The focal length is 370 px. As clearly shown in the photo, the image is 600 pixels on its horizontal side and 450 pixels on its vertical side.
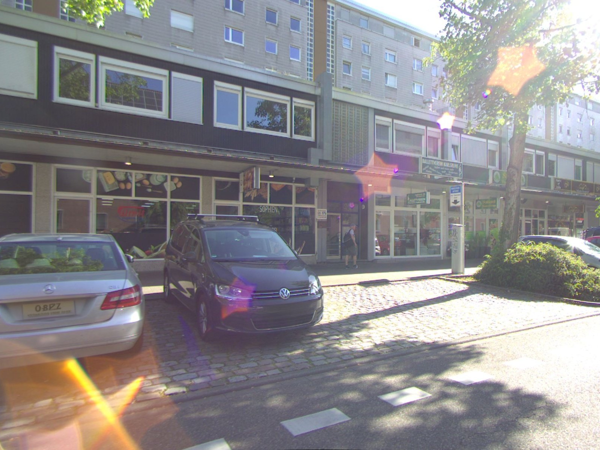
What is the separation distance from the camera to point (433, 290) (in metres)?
9.14

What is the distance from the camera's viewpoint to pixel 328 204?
18531 millimetres

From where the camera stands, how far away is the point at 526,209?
878 inches

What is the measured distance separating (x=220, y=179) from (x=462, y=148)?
13299 millimetres

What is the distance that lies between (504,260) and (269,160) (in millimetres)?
7661

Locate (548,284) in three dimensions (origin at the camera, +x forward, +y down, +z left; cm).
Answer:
(912, 148, -642)

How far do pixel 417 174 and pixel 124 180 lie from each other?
1077cm

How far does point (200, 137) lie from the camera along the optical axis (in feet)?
43.1

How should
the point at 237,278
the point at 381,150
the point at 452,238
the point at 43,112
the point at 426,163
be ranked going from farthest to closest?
the point at 381,150
the point at 426,163
the point at 452,238
the point at 43,112
the point at 237,278

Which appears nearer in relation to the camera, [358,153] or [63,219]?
[63,219]

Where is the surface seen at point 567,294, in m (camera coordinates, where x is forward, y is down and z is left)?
(8.39, 1.60, -6.38)

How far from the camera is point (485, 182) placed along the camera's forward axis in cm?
1705

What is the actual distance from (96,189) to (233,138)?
4718 millimetres

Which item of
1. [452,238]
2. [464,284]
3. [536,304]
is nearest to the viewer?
[536,304]

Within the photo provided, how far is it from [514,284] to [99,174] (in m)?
12.5

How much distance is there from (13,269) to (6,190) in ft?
28.5

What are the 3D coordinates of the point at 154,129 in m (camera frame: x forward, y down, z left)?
(12.41, -2.99, 4.71)

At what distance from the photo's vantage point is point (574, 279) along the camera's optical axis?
899 cm

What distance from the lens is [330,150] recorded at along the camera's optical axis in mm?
15750

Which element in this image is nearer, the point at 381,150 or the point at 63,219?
the point at 63,219

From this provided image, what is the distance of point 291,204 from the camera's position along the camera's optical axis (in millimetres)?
14708

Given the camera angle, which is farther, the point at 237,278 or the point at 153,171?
the point at 153,171

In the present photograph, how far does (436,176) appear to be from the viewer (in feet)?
50.6
